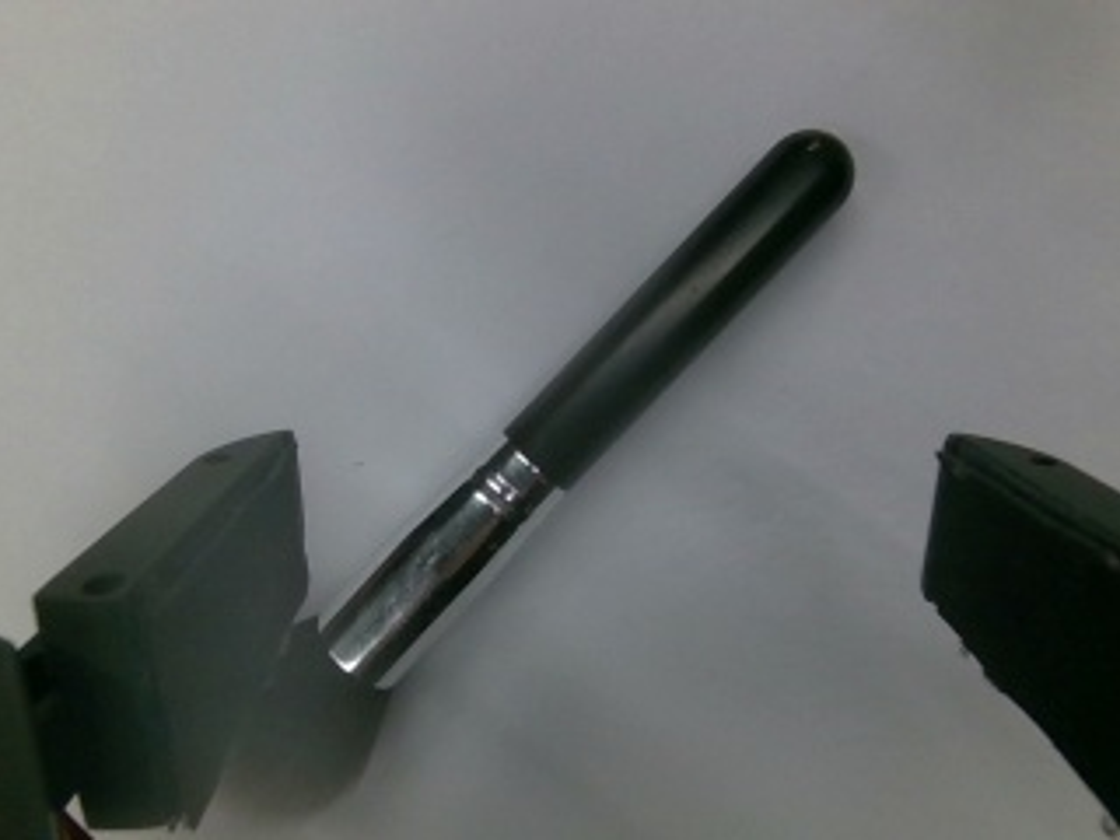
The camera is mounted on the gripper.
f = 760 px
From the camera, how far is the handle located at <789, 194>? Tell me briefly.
Approximately 132 mm.
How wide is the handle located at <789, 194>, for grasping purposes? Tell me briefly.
Looks like 14 mm.
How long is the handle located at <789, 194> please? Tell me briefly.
Roughly 77 mm.
